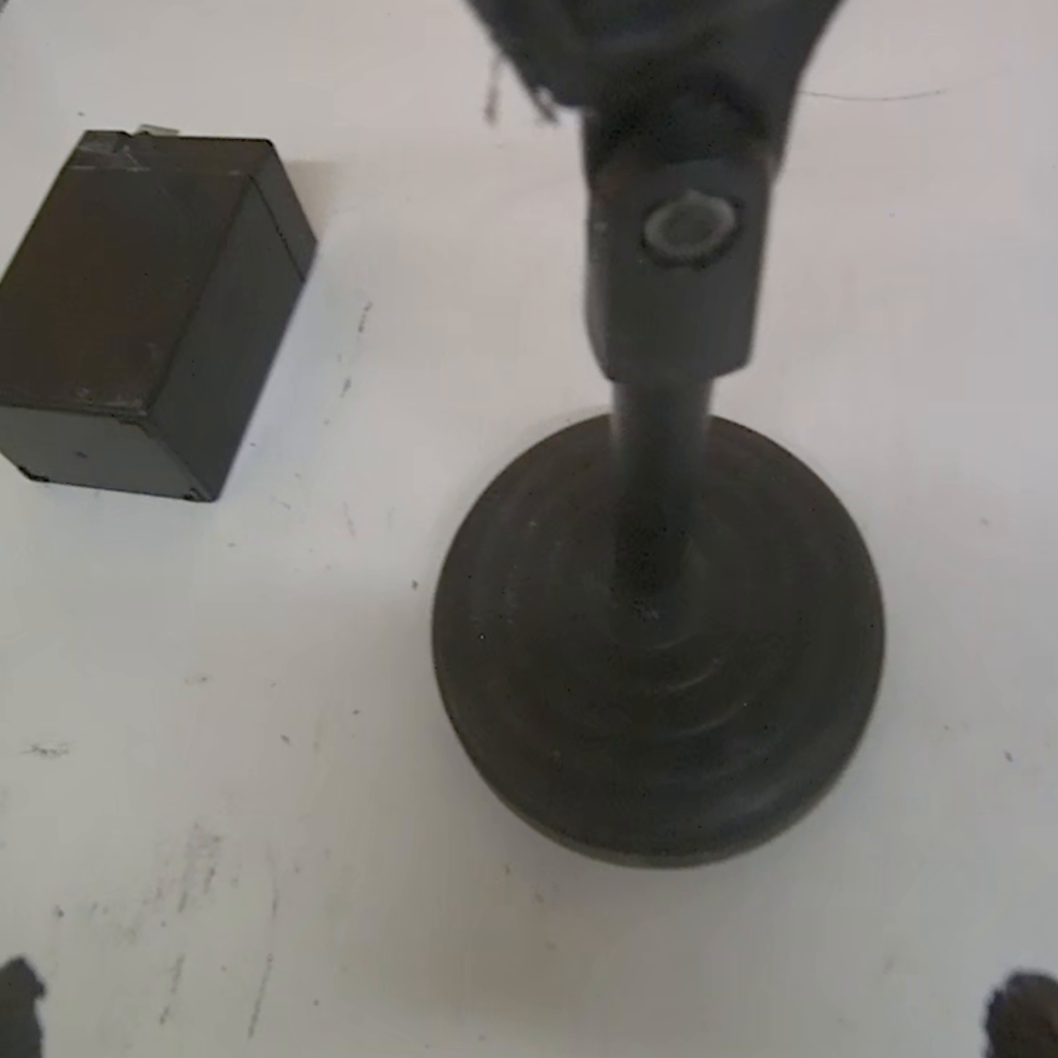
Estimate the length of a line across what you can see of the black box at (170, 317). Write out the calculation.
True size ≈ 8.2 cm
Endpoints: (14, 255), (272, 358)
Size in the image = √((272 − 14)² + (358 − 255)²) = 278 px
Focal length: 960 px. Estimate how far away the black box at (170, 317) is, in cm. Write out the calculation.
Distance = focal length × true size / size in the image = 960 × 8.2 / 278 = 28.3 cm
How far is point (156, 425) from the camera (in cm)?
25.8
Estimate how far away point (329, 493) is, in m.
0.283
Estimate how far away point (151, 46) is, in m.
0.423
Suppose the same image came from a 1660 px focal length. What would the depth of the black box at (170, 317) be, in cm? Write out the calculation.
Distance = focal length × true size / size in the image = 1660 × 8.2 / 278 = 49.0 cm
